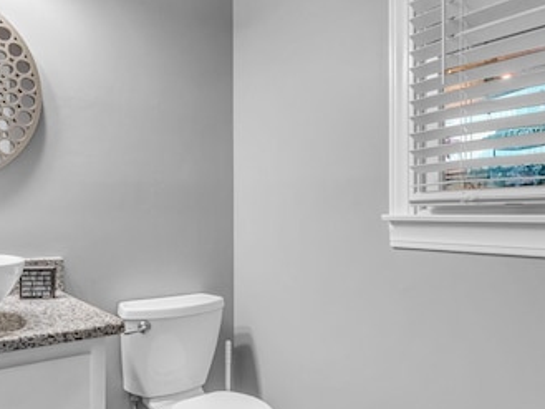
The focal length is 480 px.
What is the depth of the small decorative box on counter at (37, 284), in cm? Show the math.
Edge pixels: (18, 282), (56, 282)
Real span ≈ 12.6 cm
Apparent span = 56 - 18 = 38 px
Depth = focal length × real span / apparent span = 480 × 12.6 / 38 = 159.2 cm
